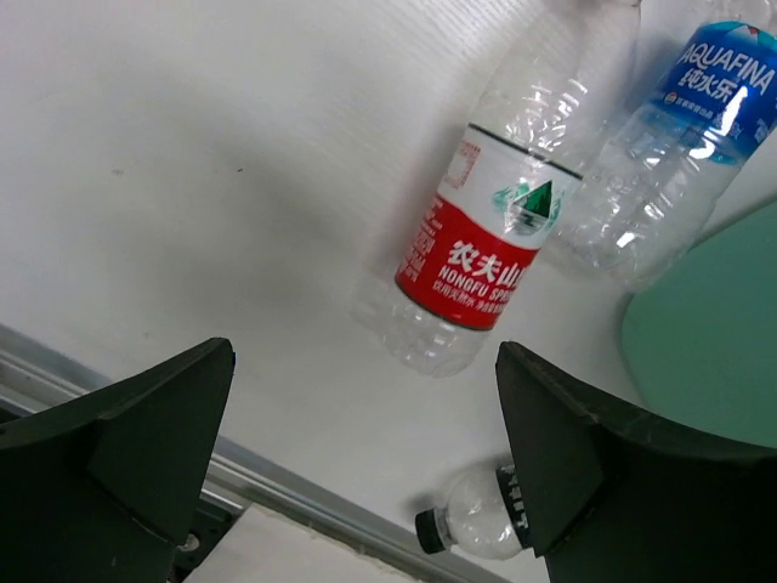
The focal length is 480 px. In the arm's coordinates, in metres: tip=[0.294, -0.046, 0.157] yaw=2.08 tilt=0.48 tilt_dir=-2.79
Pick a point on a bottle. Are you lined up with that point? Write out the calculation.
Bottle: at (536, 134)
Going straight down, the gripper lands at: (353, 226)
Offset right in the image ≈ 0.083 m
Offset up in the image ≈ 0.057 m
Image right, in the arm's axes = (cos(yaw), sin(yaw)) = (cos(2.08), sin(2.08)) = (-0.487, 0.873)
Image up, in the arm's axes = (-sin(yaw), cos(yaw)) = (-0.873, -0.487)
Move = offset right × image right + offset up × image up = 0.083 × (-0.487, 0.873) + 0.057 × (-0.873, -0.487) = (-0.090, 0.045) m
New position = tip + move = (0.294, -0.046) + (-0.090, 0.045) = (0.204, -0.001) m
Length of the move = √((-0.090)² + 0.045²) = 0.101 m
Lined up (within 0.02 m)? 0.101 ≥ 0.02, so no
